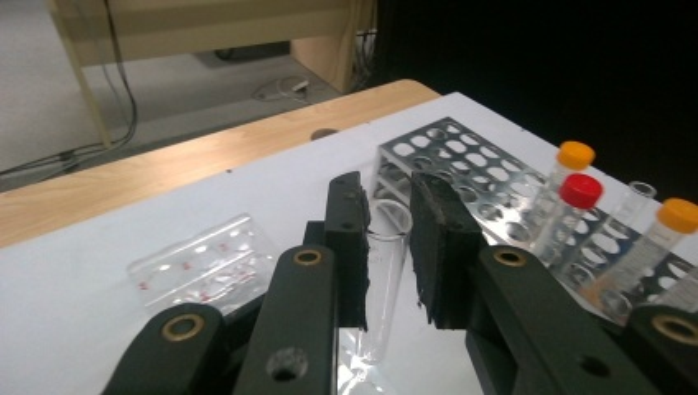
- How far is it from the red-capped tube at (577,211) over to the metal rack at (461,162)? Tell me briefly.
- Roughly 11.8 cm.
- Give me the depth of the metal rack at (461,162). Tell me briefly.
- 31.5 cm from the camera.
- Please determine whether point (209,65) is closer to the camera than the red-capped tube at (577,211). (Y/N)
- N
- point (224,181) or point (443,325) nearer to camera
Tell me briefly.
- Going with point (443,325).
